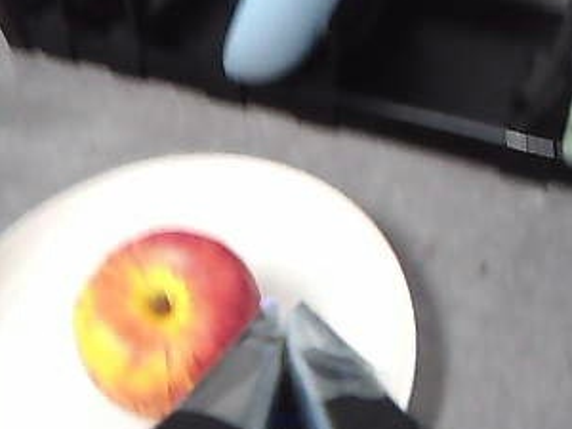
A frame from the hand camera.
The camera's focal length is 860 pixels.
The spot at pixel [422, 225] lies at roughly 394 millimeters from the camera.
The 3D distance between the spot at pixel [359, 54] and the spot at pixel [317, 367] comes to 348 millimeters.
The straight-line distance between the spot at pixel [8, 58] and the spot at pixel [422, 225] is 278 millimeters.
The depth gap between the spot at pixel [508, 412] and the farther spot at pixel [8, 58] is 182 millimeters.
